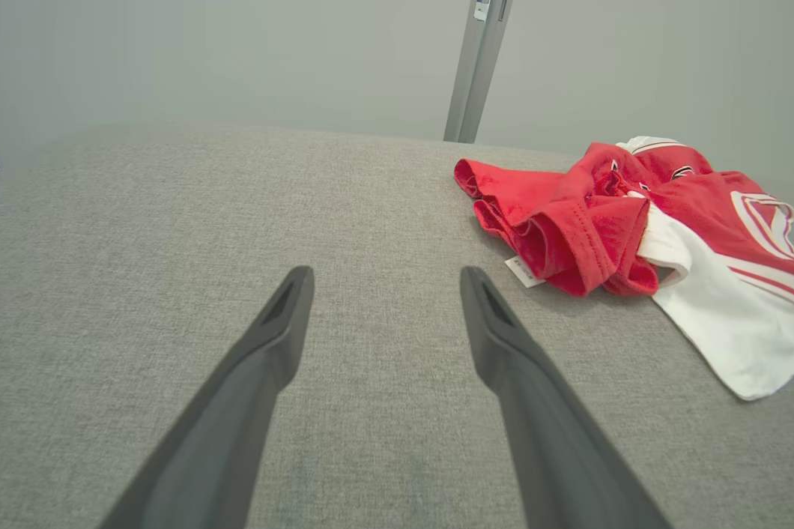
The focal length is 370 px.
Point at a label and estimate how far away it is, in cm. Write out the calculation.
Location: (516, 264)
Endpoints: (509, 259), (535, 285)
Size in pixels = √((535 - 509)² + (285 - 259)²) = 37 px
Physical size ≈ 2.4 cm
Depth = focal length × physical size / size in pixels = 370 × 2.4 / 37 = 24.0 cm
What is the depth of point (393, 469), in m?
0.15
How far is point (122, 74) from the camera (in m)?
0.66
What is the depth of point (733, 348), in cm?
19.9
